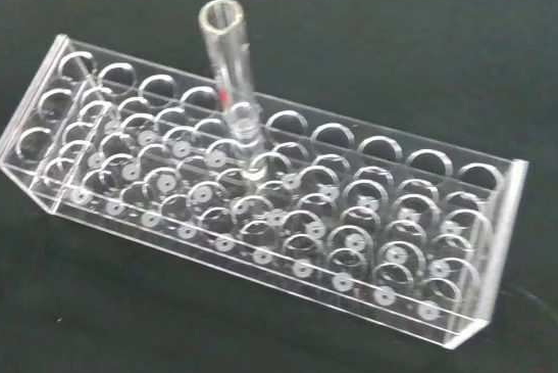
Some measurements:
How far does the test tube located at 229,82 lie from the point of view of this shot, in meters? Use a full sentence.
In camera coordinates, the test tube located at 229,82 has a depth of 0.270 m.
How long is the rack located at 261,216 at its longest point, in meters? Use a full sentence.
The estimated length of the rack located at 261,216 is 0.249 m.
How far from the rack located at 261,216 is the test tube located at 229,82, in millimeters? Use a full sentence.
The test tube located at 229,82 and the rack located at 261,216 are 114 mm apart.
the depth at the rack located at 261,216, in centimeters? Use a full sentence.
From the viewpoint of this photo, the rack located at 261,216 is 36.7 cm away.
